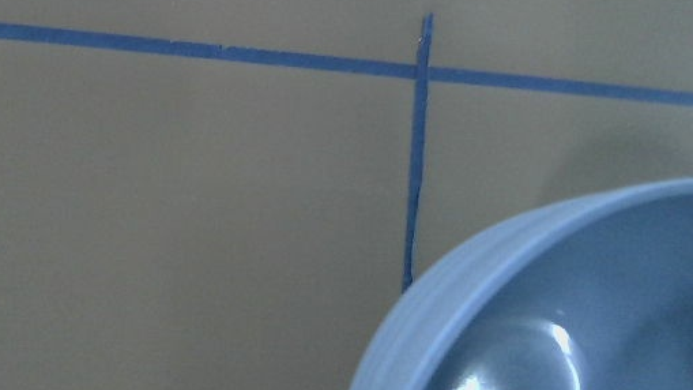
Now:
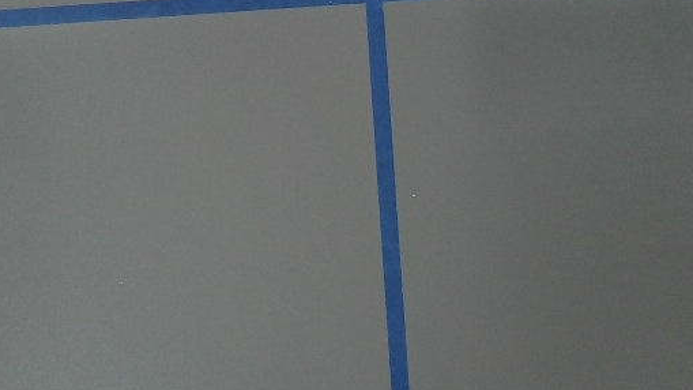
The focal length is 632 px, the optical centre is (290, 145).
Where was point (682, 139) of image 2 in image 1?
[42, 183]
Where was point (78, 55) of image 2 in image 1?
out of view
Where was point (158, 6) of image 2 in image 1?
out of view
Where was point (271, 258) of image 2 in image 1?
out of view
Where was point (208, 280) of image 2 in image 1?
out of view
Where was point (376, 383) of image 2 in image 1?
out of view
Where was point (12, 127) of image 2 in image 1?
out of view
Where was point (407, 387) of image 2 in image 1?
out of view
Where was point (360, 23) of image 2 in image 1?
out of view
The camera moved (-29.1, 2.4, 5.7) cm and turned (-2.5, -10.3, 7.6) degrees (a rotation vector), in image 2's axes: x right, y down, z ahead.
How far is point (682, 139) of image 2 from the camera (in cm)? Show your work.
Match in image 1: (42, 183)
Lens distortion: small
With the camera's turn undone = (42, 183) rotated by (2.5, 10.3, -7.6) degrees = (171, 178)
Shift in x = 171 - 682 = -511 px
Pixels from centre = 171 - 290 = -119 px
Depth = (focal length * move right - pixels from centre * move ahead) / shift = (632 * (-29.1) - (-119) * 5.7) / (-511) = (-18391.2 - (-678.3)) / (-511) = -17712.9 / (-511) = 34.7 cm
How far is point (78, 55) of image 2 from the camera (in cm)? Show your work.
Match in image 1: out of view, so can't triangulate
Estimated depth: about 35.7 cm
